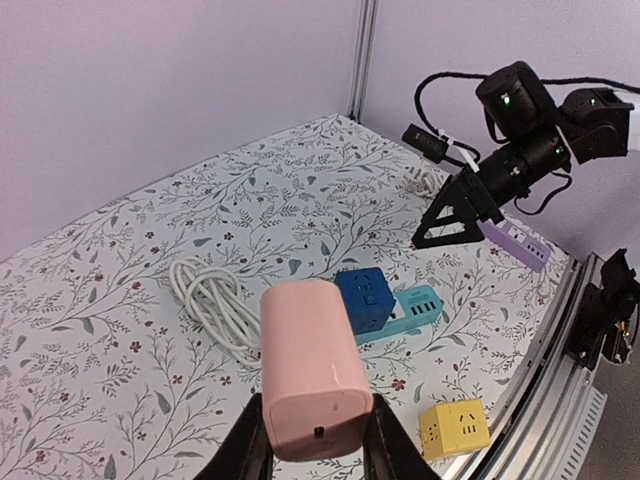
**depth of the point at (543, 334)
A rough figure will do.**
453 millimeters

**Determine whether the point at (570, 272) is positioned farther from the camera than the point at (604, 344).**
yes

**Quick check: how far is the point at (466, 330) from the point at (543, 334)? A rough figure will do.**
148 millimeters

